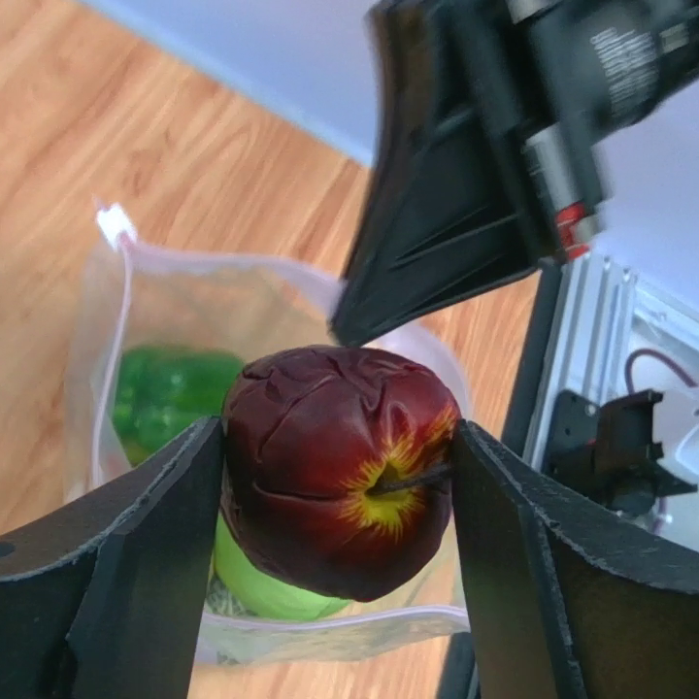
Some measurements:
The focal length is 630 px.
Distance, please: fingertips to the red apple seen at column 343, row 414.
Estimated at 21 millimetres.
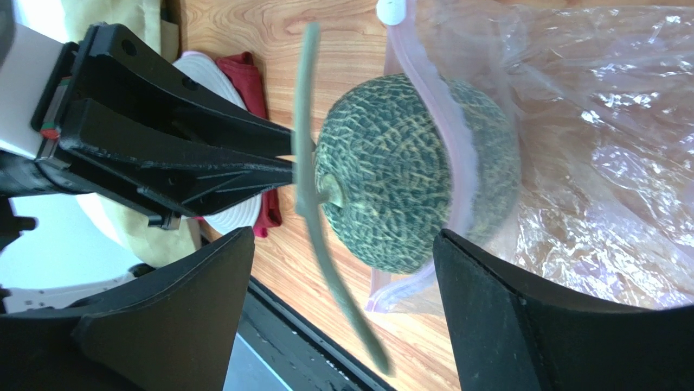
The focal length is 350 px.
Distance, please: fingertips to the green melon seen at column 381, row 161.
Estimated at 43 millimetres.
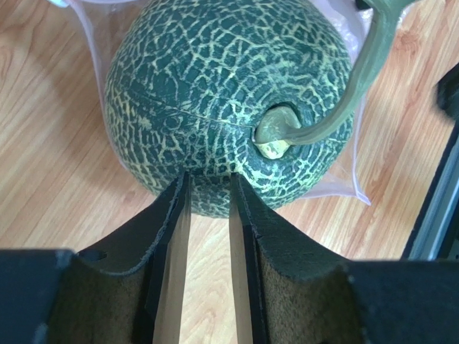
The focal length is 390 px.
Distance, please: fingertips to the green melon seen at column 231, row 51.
Estimated at 51 millimetres.
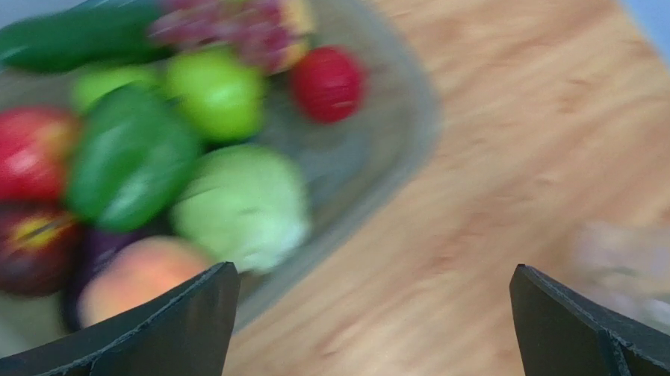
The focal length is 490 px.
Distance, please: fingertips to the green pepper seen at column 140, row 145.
Estimated at 221 millimetres.
